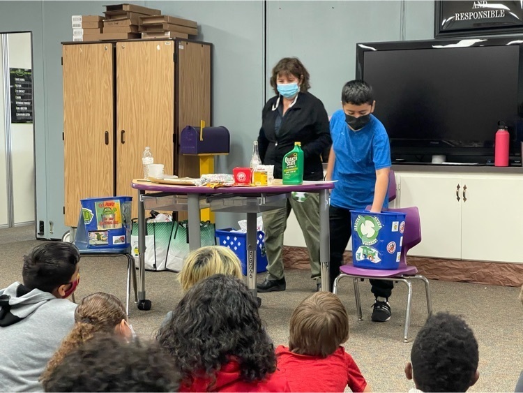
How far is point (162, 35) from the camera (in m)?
5.973
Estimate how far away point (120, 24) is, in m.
6.059
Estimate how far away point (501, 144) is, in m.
4.984
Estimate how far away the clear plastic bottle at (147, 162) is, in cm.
451.2
